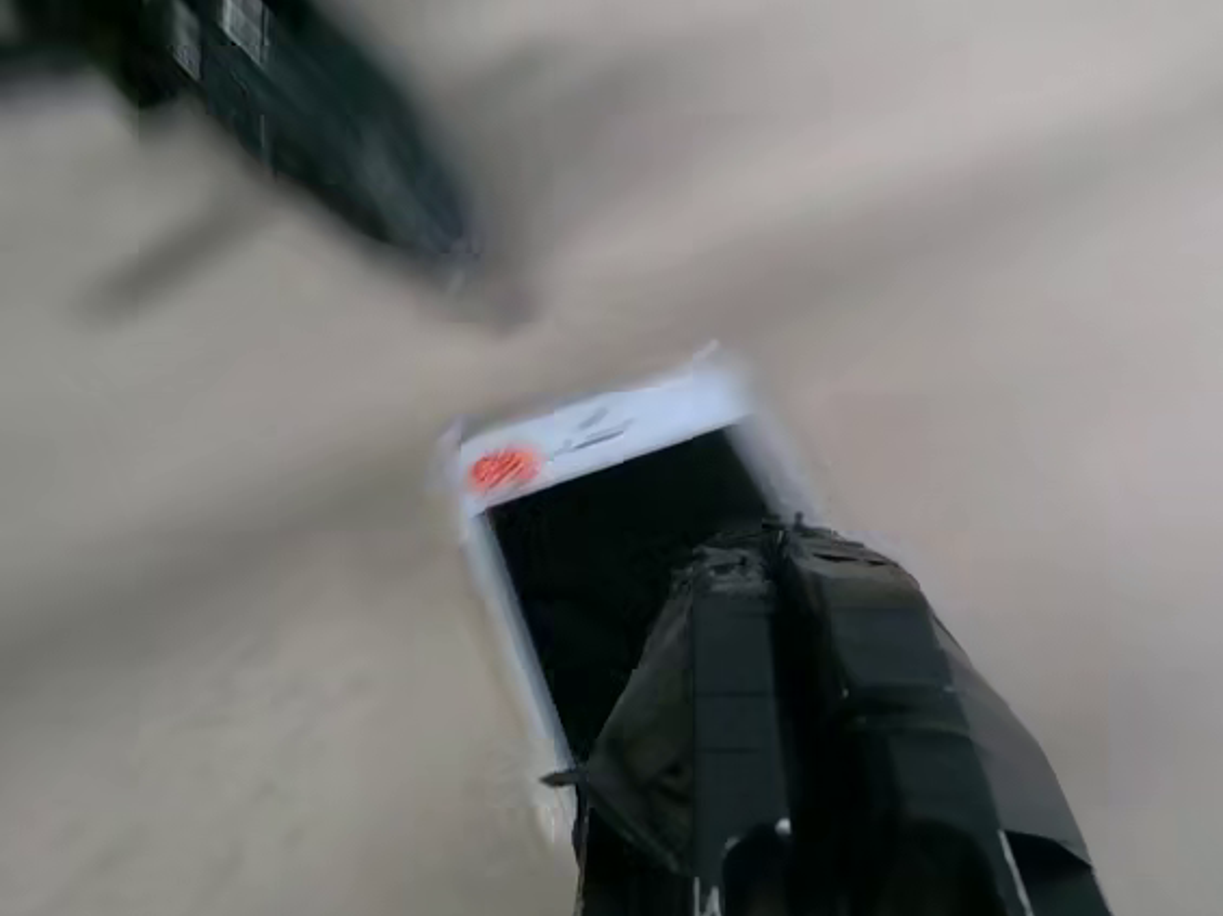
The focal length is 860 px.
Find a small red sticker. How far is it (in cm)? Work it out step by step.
Pixel: (511, 464)
Endpoints: (471, 476), (538, 459)
Span in the image = sqrt((538 - 471)^2 + (476 - 459)^2) = 69 px
Real span ≈ 1.3 cm
Distance from the camera = focal length * real span / span in the image = 860 * 1.3 / 69 = 16.2 cm
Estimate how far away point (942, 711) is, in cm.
6.4
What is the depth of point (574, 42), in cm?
22.5
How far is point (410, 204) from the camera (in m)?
0.149
